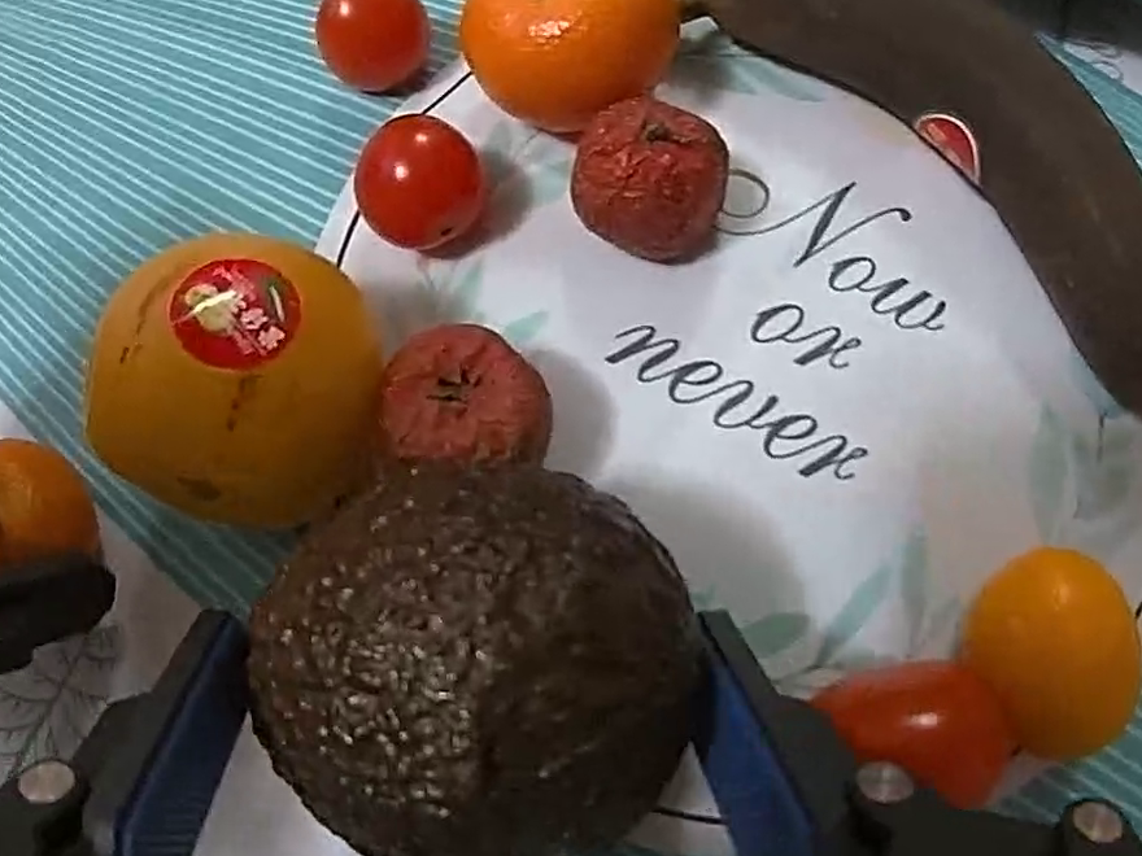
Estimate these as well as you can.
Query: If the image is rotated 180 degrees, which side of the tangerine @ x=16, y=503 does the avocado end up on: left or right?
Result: Left
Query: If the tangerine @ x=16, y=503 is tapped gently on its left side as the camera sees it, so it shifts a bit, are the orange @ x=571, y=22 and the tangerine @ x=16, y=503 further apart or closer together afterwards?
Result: Closer together
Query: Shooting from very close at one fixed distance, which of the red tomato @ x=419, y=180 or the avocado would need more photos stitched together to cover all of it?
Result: The avocado
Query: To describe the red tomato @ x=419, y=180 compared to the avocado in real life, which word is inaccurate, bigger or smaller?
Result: Bigger
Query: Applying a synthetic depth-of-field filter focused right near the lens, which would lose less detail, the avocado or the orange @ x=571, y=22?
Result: The avocado
